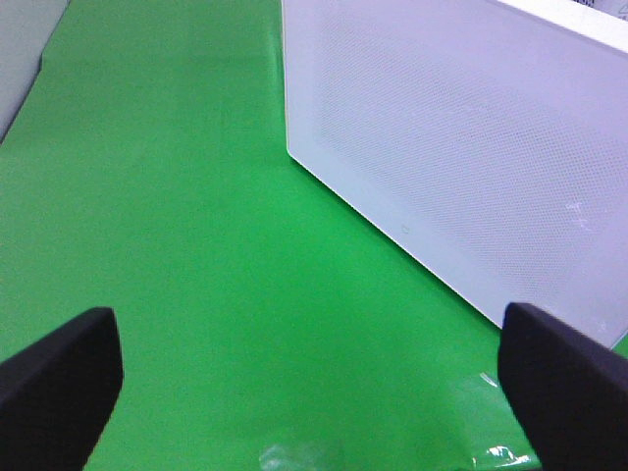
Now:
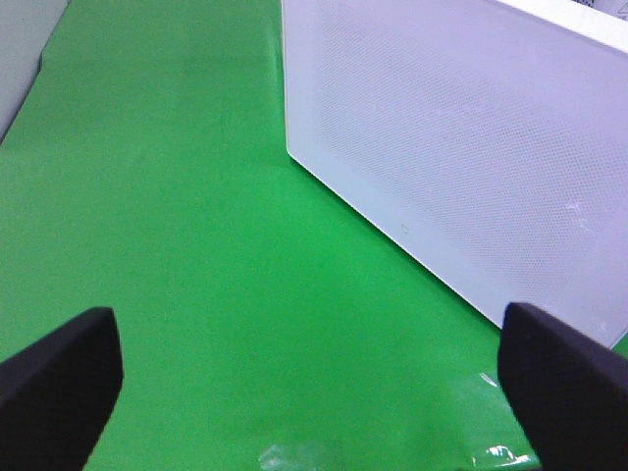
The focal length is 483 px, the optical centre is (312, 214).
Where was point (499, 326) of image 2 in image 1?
[500, 326]
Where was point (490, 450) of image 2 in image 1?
[490, 451]
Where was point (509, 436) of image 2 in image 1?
[510, 436]
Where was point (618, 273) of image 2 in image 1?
[619, 273]
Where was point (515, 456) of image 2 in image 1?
[515, 457]
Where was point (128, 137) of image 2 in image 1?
[127, 137]
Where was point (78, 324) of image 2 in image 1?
on the gripper
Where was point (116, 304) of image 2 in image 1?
[115, 304]
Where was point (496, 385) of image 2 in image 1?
[496, 385]
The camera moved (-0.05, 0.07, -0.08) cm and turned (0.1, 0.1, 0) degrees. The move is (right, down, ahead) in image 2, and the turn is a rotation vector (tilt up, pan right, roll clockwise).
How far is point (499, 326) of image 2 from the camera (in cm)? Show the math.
Match in image 1: (500, 326)
Lens distortion: small
With the camera's turn undone = (500, 326) rotated by (-0.1, -0.1, 0) degrees = (499, 327)
Disparity in y = 327 − 326 = 1 px, too small to triangulate
Depth ≈ 40.4 cm
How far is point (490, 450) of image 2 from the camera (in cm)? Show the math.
Match in image 1: (490, 451)
Lens distortion: small
With the camera's turn undone = (490, 451) rotated by (-0.1, -0.1, 0) degrees = (489, 452)
Disparity in y = 452 − 450 = 2 px, too small to triangulate
Depth ≈ 34.4 cm
